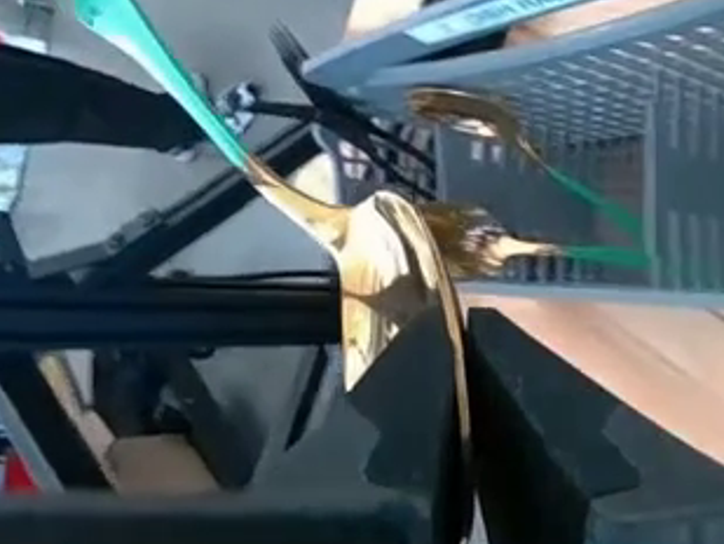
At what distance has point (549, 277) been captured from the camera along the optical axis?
340 millimetres

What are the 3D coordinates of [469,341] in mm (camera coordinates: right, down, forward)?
(13, 8, 93)

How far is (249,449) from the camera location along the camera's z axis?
2.10m

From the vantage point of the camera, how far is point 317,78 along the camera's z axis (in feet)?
1.09

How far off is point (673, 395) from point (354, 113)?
0.717ft

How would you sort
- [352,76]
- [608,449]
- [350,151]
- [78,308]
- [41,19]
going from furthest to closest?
[41,19] > [78,308] > [350,151] > [352,76] > [608,449]

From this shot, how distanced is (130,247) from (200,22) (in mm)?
2336

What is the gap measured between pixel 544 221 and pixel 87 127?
6.470ft

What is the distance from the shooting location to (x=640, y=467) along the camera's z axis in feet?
0.21

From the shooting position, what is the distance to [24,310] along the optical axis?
41.5cm

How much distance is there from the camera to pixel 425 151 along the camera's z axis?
0.37 metres

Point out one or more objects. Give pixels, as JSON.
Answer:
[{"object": "green handle", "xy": [132, 31]}]

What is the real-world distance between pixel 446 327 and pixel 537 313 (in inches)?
15.24

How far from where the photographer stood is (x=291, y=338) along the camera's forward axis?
1.732 ft

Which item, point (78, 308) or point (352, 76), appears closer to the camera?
point (352, 76)

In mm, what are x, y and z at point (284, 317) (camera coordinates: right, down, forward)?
(-51, 30, 517)

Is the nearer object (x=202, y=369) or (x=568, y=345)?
(x=568, y=345)

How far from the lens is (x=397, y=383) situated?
8.0 centimetres
